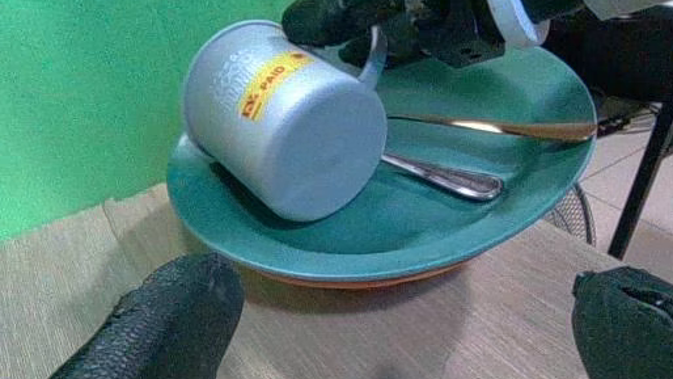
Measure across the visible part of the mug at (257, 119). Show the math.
Real span ≈ 10.2 cm
Edge pixels: (183, 115), (387, 126)
Apparent span = √((387 - 183)² + (126 - 115)²) = 204 px
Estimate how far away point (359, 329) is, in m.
0.277
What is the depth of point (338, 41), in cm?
24.8
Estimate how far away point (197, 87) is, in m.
0.259
